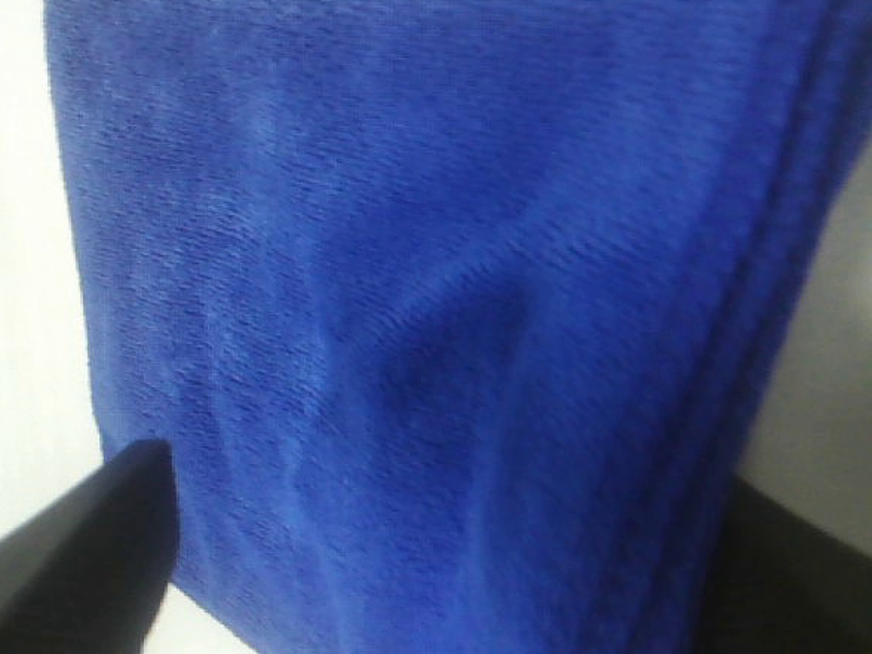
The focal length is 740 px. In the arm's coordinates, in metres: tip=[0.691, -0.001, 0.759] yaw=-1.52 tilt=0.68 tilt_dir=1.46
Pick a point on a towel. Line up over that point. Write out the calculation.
Towel: pixel (413, 263)
Where the gripper would land: (398, 489)
Gap right in the picture ≈ 0.002 m
Gap up in the picture ≈ 0.038 m
Picture right, in the arm's axes = (cos(yaw), sin(yaw)) = (cos(-1.52), sin(-1.52)) = (0.051, -0.999)
Picture up, in the arm's axes = (-sin(yaw), cos(yaw)) = (0.999, 0.051)
Move = gap right · picture right + gap up · picture up = 0.002 · (0.051, -0.999) + 0.038 · (0.999, 0.051) = (0.038, 0.000) m
Goal = tip + move = (0.691, -0.001) + (0.038, 0.000) = (0.729, -0.001) m
Length of the move = √(0.038² + 0.000²) = 0.038 m
Already lined up (within 0.02 m)? 0.038 ≥ 0.02, so no
